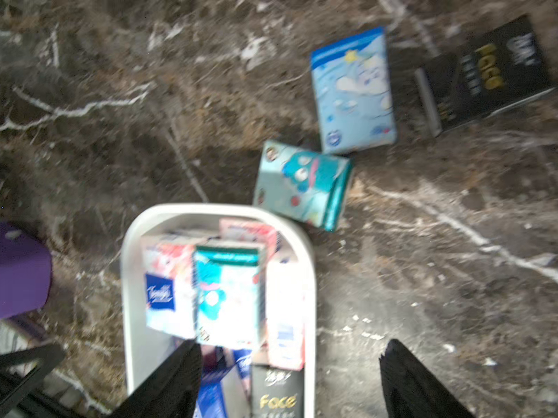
<question>how much sideways and how much vertical for the gripper to target the white-and-blue pack at x=350, y=68
[A] right by 4.4 cm and up by 10.0 cm
[B] left by 4.4 cm and up by 10.0 cm
[C] right by 4.4 cm and down by 10.0 cm
[D] left by 4.4 cm and down by 10.0 cm</question>
<answer>[A] right by 4.4 cm and up by 10.0 cm</answer>
<question>how far ahead along the gripper direction is the white plastic storage box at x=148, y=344
[A] 7.5 cm
[B] 4.5 cm</question>
<answer>[A] 7.5 cm</answer>
<question>The white plastic storage box, left or right of the fingertips, and how much?
[A] right by 12.6 cm
[B] left by 12.6 cm</question>
<answer>[B] left by 12.6 cm</answer>
<question>How far forward must the end effector still travel before its fingertips draw level with the white-and-blue pack at x=350, y=68?
[A] 13.3 cm
[B] 33.9 cm
[C] 21.2 cm</question>
<answer>[A] 13.3 cm</answer>
